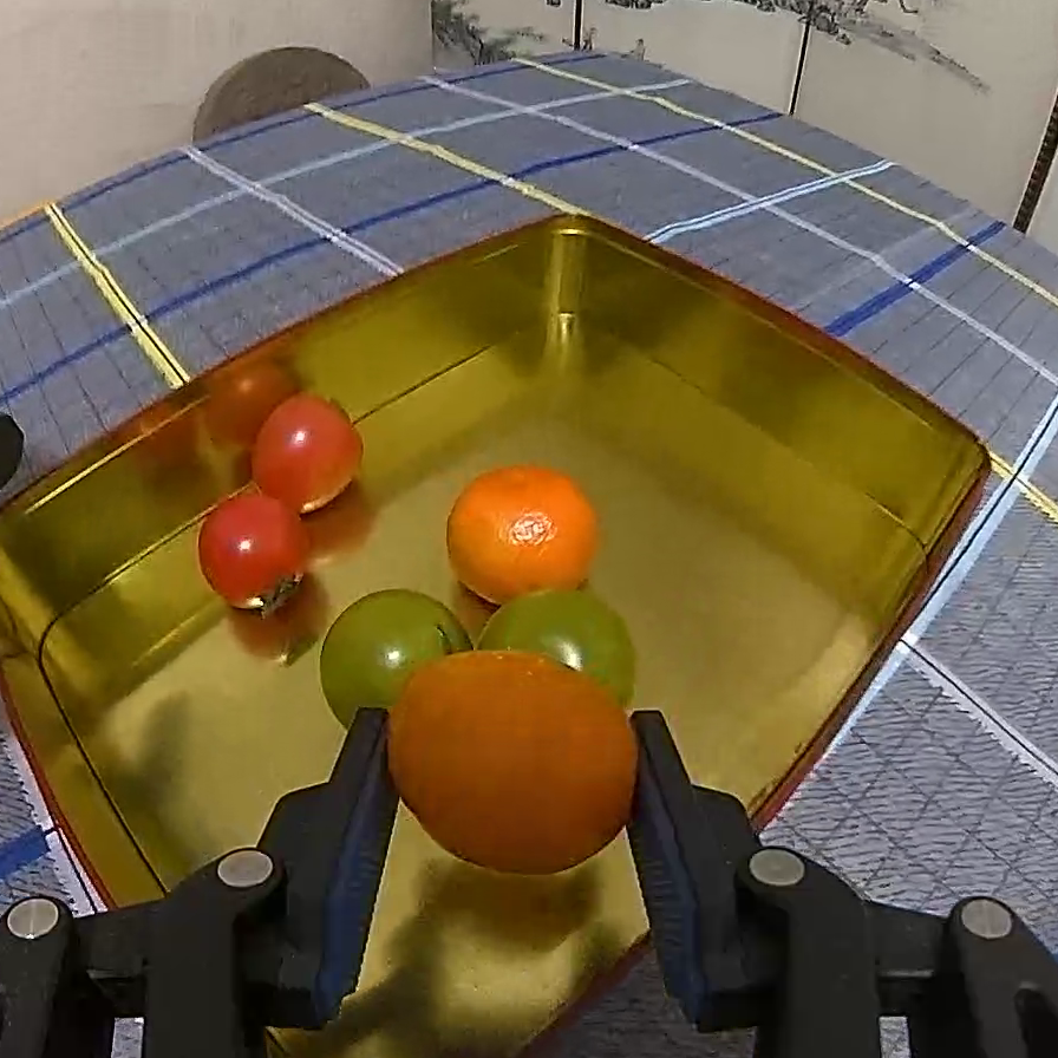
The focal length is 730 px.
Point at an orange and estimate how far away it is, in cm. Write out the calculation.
Position in the image: (508, 753)
Opposite edges: (390, 762), (635, 762)
Apparent size = 635 - 390 = 245 px
Actual size ~ 3.5 cm
Depth = focal length * actual size / apparent size = 730 * 3.5 / 245 = 10.4 cm
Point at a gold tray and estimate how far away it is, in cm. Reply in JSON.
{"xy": [783, 503], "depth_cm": 22.5}
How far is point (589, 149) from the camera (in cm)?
41.8
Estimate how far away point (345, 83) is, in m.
1.413
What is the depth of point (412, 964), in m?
0.140
